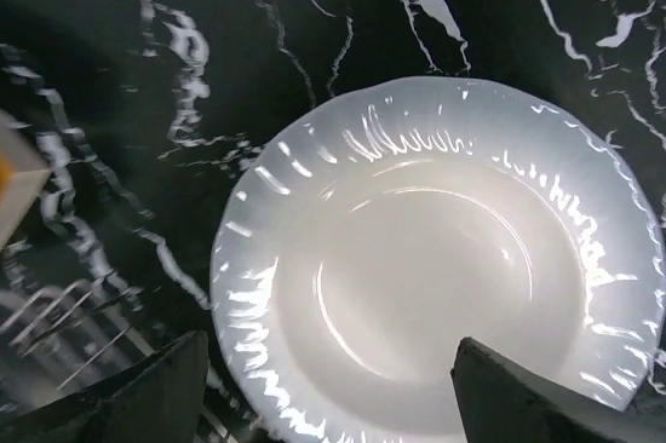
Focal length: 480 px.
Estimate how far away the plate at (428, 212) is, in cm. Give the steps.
Real size: about 20.9 cm
Edges: (240, 386), (628, 170)
Size in the image = sqrt((628 - 240)^2 + (386 - 170)^2) = 444 px
Depth = focal length * real size / size in the image = 480 * 20.9 / 444 = 22.6 cm
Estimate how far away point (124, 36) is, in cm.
24.6
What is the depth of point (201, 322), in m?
0.297
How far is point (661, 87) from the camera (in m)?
0.209
